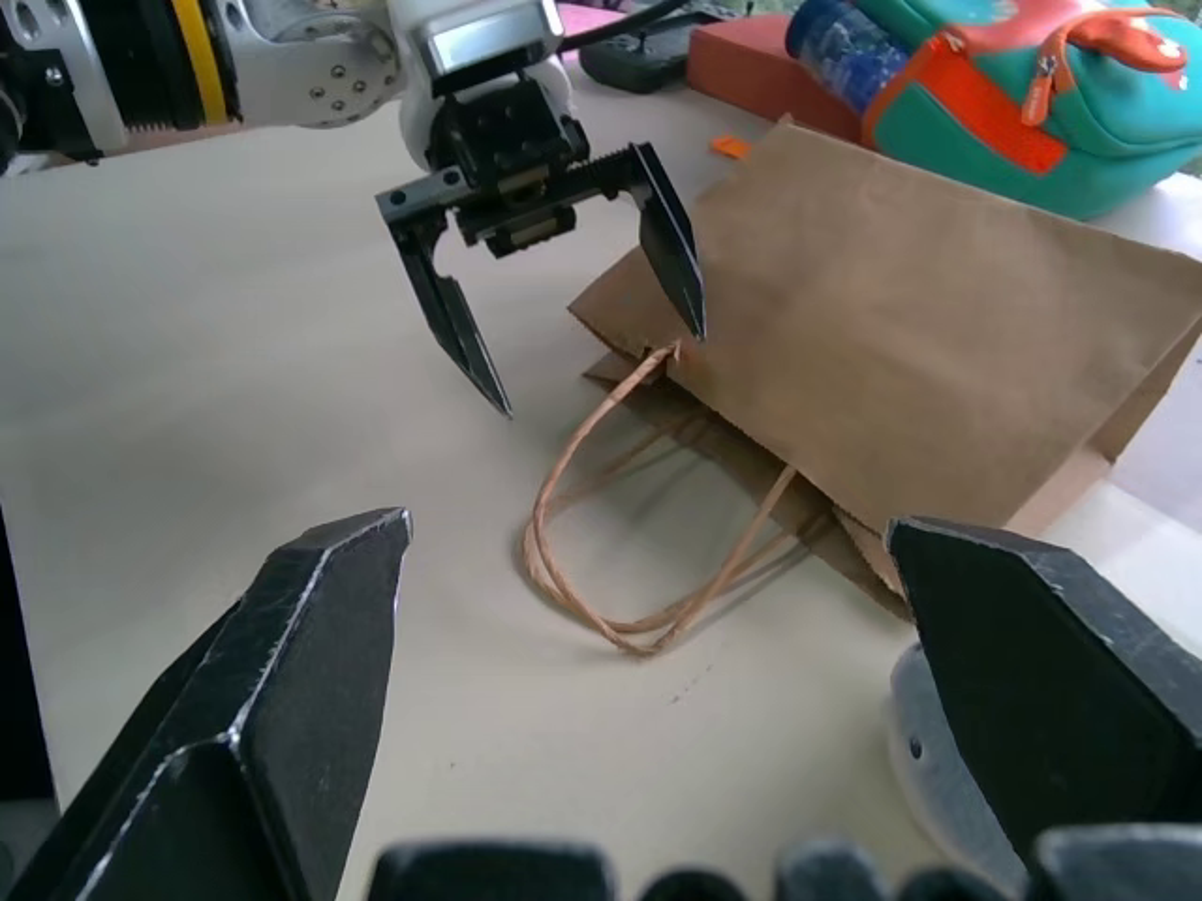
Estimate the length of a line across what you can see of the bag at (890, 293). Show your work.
Actual size ≈ 21.5 cm
Edge pixels: (737, 164), (1103, 473)
Apparent size = √((1103 − 737)² + (473 − 164)²) = 479 px
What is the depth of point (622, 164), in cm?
28.0
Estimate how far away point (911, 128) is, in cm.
45.6
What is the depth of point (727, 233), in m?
0.338
